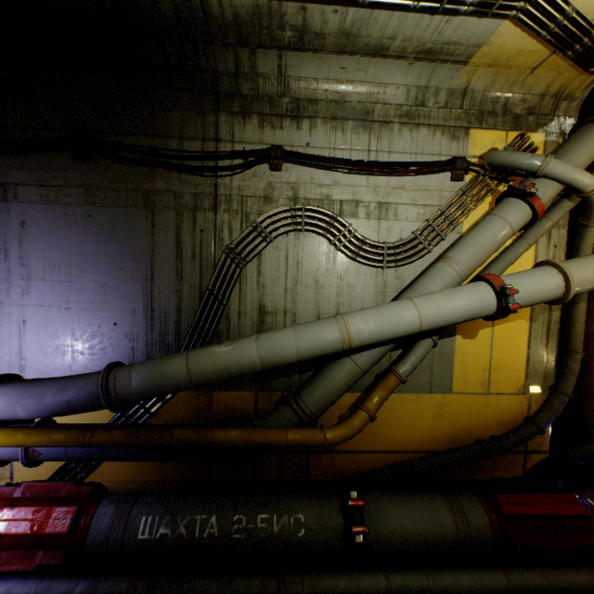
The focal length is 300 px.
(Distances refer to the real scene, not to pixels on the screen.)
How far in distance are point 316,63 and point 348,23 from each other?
2.51ft

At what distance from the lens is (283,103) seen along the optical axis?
4742 mm

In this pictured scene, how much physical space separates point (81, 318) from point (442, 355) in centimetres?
602

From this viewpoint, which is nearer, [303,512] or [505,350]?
[303,512]

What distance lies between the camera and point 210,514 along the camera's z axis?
3.92 meters

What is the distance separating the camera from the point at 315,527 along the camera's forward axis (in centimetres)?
390

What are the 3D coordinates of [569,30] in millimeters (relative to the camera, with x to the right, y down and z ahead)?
(3362, -3294, 3666)

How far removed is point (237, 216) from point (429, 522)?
205 inches

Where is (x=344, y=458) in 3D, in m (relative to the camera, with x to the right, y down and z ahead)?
(0.83, 2.81, 5.15)

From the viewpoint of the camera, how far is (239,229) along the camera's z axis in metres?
4.82

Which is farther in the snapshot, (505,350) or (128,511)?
(505,350)

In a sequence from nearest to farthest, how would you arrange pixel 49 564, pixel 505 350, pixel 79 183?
pixel 49 564 < pixel 79 183 < pixel 505 350

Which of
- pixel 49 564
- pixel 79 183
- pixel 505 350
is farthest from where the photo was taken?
pixel 505 350

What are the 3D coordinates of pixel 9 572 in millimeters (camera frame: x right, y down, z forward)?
(-3364, 3223, 3479)

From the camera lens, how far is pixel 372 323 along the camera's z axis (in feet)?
12.5

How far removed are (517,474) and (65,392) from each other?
288 inches

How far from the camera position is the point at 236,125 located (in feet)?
15.5

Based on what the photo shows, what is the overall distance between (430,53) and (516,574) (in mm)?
7000

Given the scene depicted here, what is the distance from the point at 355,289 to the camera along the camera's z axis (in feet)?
16.4

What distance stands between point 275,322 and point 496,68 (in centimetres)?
517

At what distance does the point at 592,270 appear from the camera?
3924 mm

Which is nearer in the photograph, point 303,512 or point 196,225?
point 303,512

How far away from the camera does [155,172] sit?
469cm
